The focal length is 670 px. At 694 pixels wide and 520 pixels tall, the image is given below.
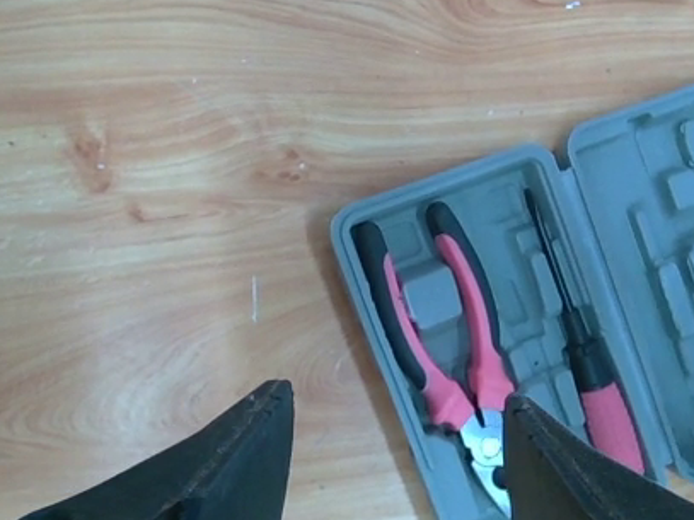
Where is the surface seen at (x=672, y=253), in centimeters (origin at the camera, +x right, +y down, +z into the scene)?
(18.2, -0.4, 36.1)

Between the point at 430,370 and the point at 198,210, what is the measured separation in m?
0.13

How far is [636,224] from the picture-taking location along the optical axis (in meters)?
0.36

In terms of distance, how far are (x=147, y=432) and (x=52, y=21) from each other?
0.19 metres

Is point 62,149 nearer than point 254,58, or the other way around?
point 62,149

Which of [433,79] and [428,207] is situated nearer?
[428,207]

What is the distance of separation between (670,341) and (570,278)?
78 millimetres

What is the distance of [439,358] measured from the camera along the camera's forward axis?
13.07 inches

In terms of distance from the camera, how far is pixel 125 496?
0.08m

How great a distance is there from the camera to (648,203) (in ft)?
1.19

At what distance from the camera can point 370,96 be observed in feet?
1.13

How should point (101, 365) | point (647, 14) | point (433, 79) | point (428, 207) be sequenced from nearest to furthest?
point (101, 365) < point (428, 207) < point (433, 79) < point (647, 14)

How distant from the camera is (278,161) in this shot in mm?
334

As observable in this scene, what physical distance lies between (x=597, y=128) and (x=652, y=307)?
103mm

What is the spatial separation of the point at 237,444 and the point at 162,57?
0.871 feet

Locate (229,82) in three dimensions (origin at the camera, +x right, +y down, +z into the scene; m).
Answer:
(-0.056, -0.084, 0.333)

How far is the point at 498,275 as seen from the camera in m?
0.34

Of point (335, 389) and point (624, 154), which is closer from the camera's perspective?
point (335, 389)

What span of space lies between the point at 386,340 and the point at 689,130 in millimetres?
211

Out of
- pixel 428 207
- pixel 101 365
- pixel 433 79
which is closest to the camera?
pixel 101 365

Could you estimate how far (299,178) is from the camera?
33.5 cm

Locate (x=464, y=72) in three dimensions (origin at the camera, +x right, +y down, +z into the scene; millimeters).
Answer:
(62, -98, 356)

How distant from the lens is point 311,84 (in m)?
0.34
